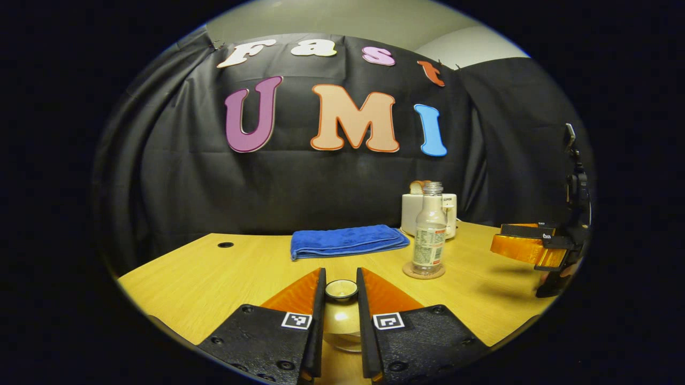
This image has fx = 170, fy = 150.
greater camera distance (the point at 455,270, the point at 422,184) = the point at 422,184
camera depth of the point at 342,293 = 11.0 cm
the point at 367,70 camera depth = 61.9 cm
